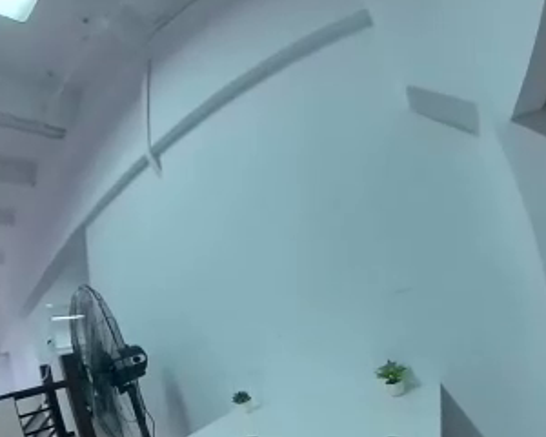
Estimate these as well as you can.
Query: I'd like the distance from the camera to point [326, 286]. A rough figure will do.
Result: about 88 cm
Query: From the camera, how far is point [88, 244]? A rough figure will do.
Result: about 195 cm
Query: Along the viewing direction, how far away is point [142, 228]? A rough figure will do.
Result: about 153 cm
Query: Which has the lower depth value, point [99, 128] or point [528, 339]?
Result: point [528, 339]
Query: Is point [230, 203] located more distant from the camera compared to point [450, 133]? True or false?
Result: true
